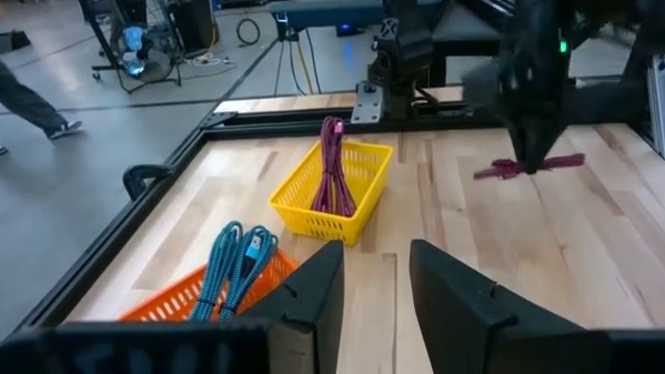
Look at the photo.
distance from camera to the point at x=117, y=72?
a: 35.4 in b: 154.2 in c: 94.4 in d: 57.8 in
-> b
Nearer to camera: the point at x=88, y=143, or the point at x=470, y=225?
a: the point at x=88, y=143 b: the point at x=470, y=225
-> b
Which is the closer of the two, the point at x=470, y=236 or the point at x=420, y=49?
a: the point at x=470, y=236 b: the point at x=420, y=49
-> a
What depth would a depth sensor at the camera report for the point at x=399, y=164?
a: 21.9 in b: 92.6 in c: 57.2 in d: 35.4 in
-> a
Estimate the true distance between the point at x=470, y=236 and the point at x=399, y=164.
a: 23.6 in b: 15.8 in c: 7.0 in d: 10.5 in
-> c
What's the range from the camera to the point at x=403, y=168?
a: 45.7 in b: 21.6 in
-> b
